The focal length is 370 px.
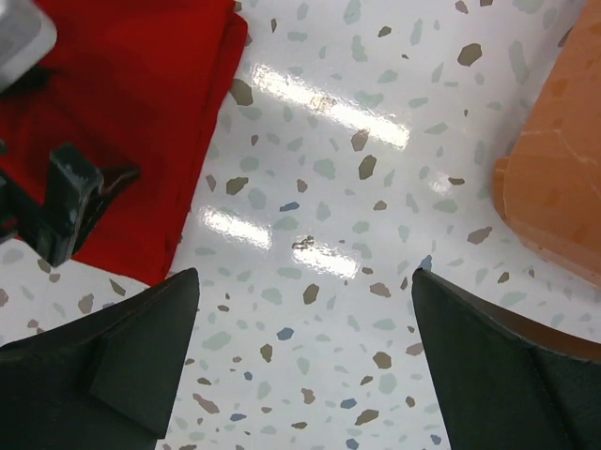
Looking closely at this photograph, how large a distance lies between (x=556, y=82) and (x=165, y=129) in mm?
268

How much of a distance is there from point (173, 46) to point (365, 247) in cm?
21.3

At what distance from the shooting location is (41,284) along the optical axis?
312 millimetres

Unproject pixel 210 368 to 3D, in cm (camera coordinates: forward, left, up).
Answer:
(34.3, 9.1, -12.9)

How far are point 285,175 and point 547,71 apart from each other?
0.218m

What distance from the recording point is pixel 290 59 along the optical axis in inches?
10.67

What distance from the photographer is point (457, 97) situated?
0.284 meters

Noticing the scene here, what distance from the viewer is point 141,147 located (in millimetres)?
275

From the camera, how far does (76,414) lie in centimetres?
7.1

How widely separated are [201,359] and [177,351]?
0.237 metres

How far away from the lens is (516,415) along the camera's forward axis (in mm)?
76

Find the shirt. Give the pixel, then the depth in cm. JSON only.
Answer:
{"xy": [122, 75], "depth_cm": 26.2}

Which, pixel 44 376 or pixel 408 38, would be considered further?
pixel 408 38

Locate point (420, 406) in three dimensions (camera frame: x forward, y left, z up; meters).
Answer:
(0.366, -0.112, -0.176)

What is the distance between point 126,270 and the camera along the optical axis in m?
0.305

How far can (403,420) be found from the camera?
0.371 metres

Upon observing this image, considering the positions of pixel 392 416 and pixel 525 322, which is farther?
pixel 392 416

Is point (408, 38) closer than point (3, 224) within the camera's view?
No
